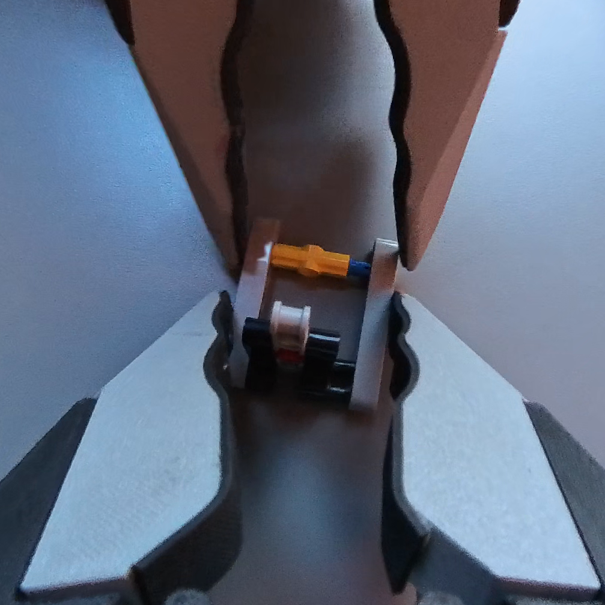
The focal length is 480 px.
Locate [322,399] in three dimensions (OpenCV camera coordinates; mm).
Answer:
(6, 30, 144)

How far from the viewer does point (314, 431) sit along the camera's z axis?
0.467 ft

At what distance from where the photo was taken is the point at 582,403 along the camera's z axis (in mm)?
145

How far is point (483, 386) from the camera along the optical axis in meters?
0.095

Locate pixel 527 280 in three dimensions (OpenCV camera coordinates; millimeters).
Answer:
(74, -6, 158)

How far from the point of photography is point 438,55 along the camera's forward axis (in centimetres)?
11.4

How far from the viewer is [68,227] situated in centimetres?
16.4

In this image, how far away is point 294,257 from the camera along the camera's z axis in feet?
0.502

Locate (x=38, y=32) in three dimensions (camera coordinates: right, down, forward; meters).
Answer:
(-0.096, -0.097, 0.188)

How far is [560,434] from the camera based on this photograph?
8.3 centimetres

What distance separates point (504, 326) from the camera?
15.3cm

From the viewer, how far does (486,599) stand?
0.059 metres
